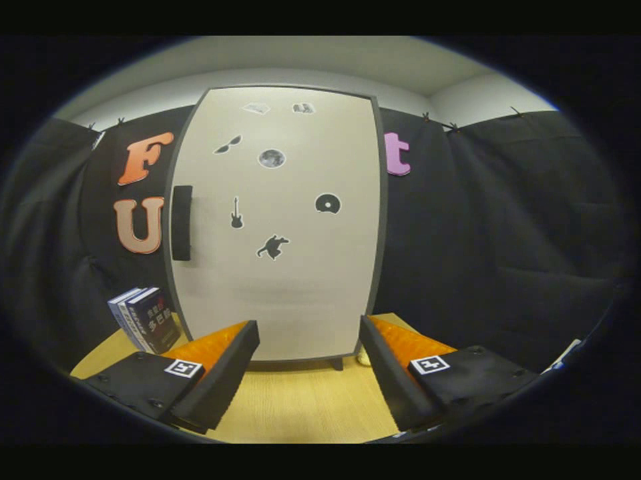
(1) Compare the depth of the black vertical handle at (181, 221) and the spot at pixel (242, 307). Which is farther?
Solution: The spot at pixel (242, 307)
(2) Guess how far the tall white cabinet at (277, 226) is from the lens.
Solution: 349 millimeters
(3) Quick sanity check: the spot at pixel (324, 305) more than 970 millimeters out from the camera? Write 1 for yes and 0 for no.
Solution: 0
